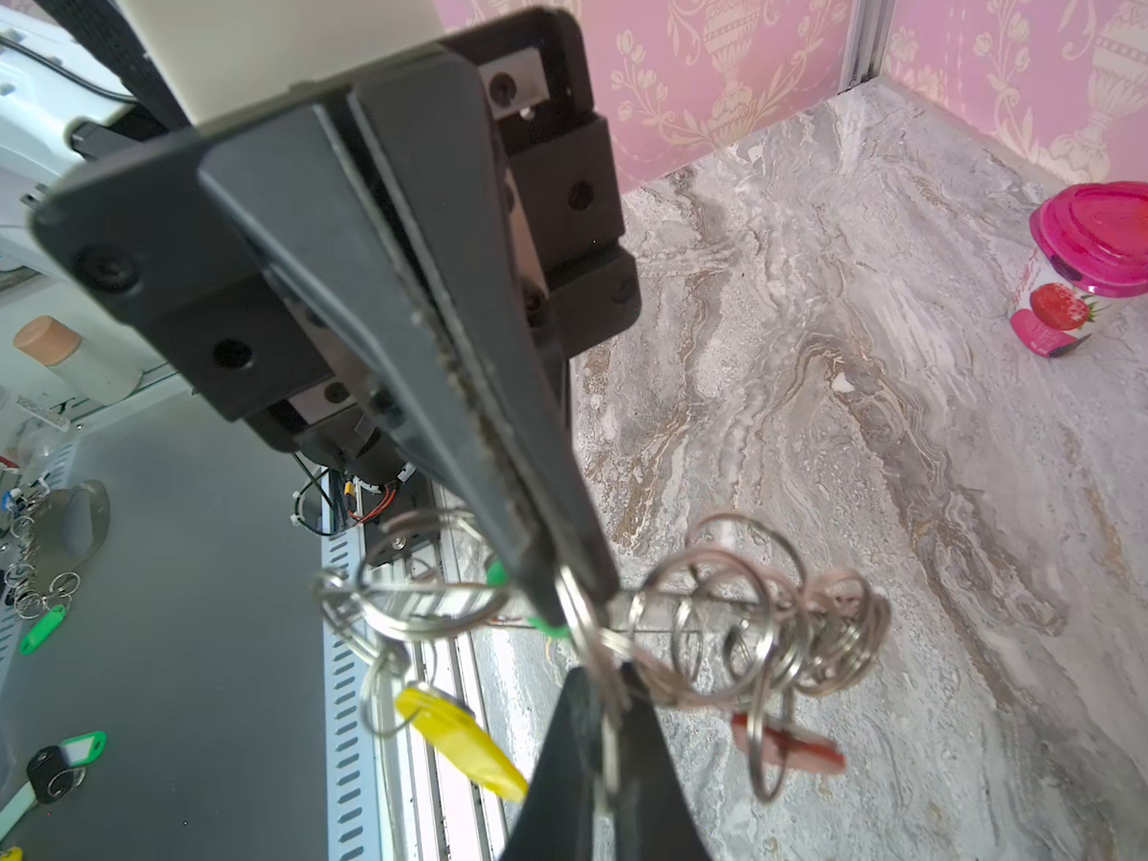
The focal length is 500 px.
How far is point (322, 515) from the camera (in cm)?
50.6
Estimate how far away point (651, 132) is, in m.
0.700
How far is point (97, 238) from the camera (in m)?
0.077
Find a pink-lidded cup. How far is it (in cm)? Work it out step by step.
Location: (1119, 235)
Endpoints: (1059, 194), (1129, 297)
Size in the image = √((1129 - 1059)² + (297 - 194)²) = 125 px
Real size ≈ 8.8 cm
Depth = focal length × real size / size in the image = 500 × 8.8 / 125 = 35.2 cm
